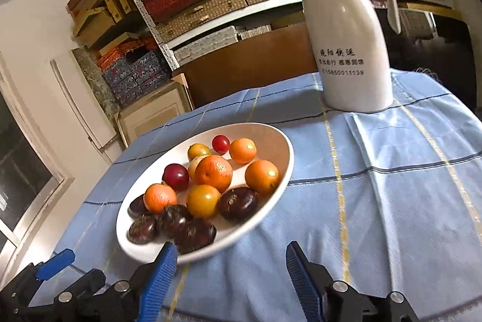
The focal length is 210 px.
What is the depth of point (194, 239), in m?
0.190
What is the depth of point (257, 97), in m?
0.502
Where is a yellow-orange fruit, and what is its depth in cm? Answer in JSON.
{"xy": [203, 200], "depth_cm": 22.1}
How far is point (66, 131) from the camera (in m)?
1.027
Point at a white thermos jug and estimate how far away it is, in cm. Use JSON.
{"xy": [349, 45], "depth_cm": 22.0}
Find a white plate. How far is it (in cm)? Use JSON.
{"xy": [278, 145], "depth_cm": 25.8}
